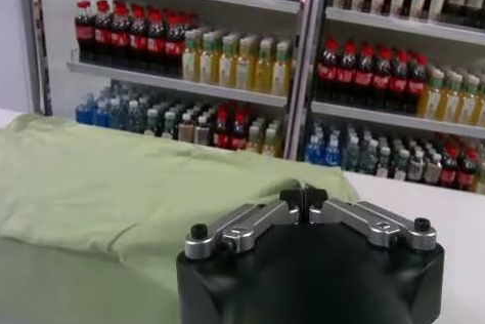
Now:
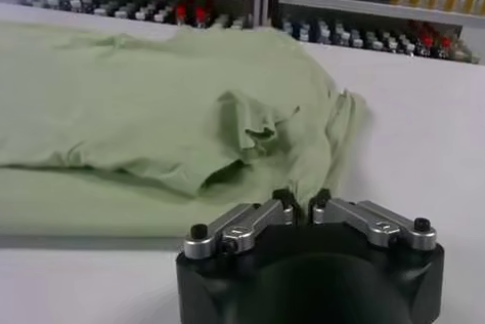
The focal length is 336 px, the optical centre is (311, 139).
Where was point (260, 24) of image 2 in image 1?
[293, 129]
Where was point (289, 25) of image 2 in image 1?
[320, 130]
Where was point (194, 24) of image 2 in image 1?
[233, 125]
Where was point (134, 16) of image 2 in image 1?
[181, 117]
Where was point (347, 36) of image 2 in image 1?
[375, 143]
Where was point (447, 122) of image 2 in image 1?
[483, 279]
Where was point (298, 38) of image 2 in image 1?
[328, 143]
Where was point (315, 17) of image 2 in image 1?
[345, 124]
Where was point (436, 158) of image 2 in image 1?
out of view
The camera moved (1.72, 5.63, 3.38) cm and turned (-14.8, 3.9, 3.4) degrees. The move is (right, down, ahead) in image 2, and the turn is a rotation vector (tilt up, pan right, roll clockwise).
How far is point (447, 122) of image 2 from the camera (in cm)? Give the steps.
Match in image 1: (483, 279)
Lens distortion: small
Corrected for the turn = (483, 279) rotated by (14.8, -3.9, -3.4) degrees = (450, 174)
Parallax in y = 174 - 122 = 52 px
Pixels from centre = 174 - 139 = 35 px
Depth = (focal length * move down - pixels from centre * move ahead) / parallax = (336 * 5.63 - 35 * 3.38) / 52 = (1891.68 - 118.3) / 52 = 1773.38 / 52 = 34.1 cm
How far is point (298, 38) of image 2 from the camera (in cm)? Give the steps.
Match in image 1: (328, 143)
Lens distortion: small
Corrected for the turn = (328, 143) rotated by (14.8, -3.9, -3.4) degrees = (303, 54)
Parallax in y = 54 - 38 = 16 px
Pixels from centre = 54 - 139 = -85 px
Depth = (focal length * move down - pixels from centre * move ahead) / parallax = (336 * 5.63 - (-85) * 3.38) / 16 = (1891.68 - (-287.3)) / 16 = 2178.98 / 16 = 136.2 cm
